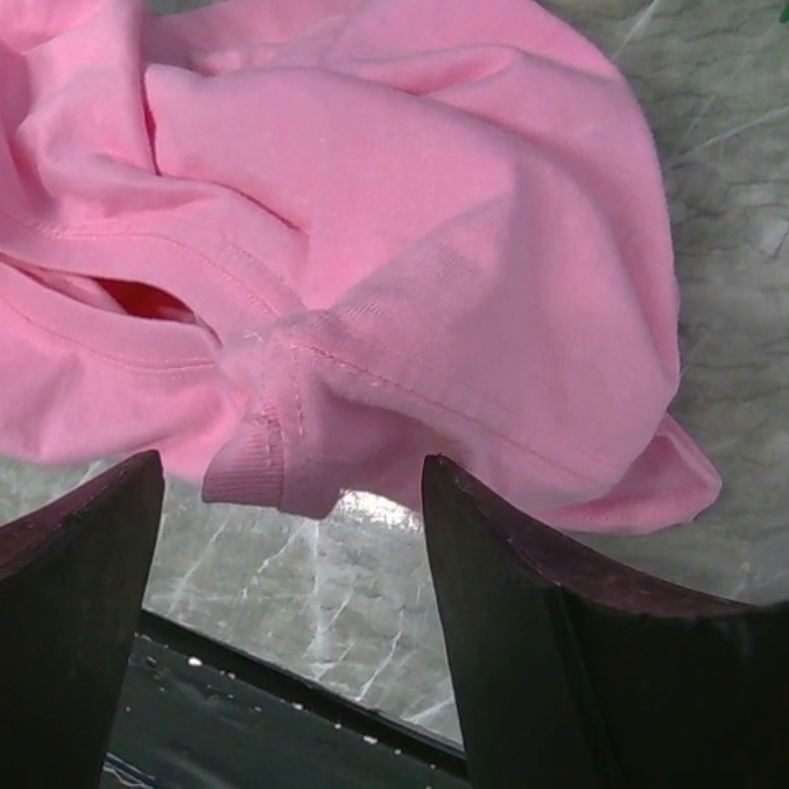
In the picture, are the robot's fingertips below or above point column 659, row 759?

Above.

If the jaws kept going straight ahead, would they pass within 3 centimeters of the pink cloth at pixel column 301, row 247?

Yes.

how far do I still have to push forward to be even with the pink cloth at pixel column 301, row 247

Approximately 6.2 centimeters.

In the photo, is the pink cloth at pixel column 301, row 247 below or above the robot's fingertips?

Above.

